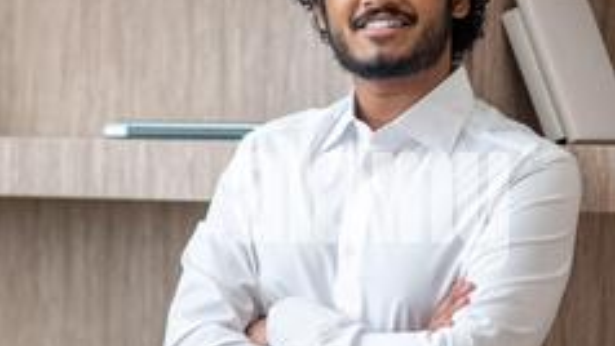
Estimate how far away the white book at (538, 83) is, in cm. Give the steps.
Opposite edges: (508, 9), (557, 141)
Physical size ≈ 18.8 cm
Size in the image = sqrt((557 - 508)^2 + (141 - 9)^2) = 141 px
Focal length ≈ 2400 px
Distance = focal length * physical size / size in the image = 2400 * 18.8 / 141 = 320.0 cm
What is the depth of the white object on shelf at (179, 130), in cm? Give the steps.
Opposite edges: (103, 129), (252, 131)
Physical size ≈ 21.3 cm
Size in the image = sqrt((252 - 103)^2 + (131 - 129)^2) = 149 px
Distance = focal length * physical size / size in the image = 2400 * 21.3 / 149 = 343.1 cm
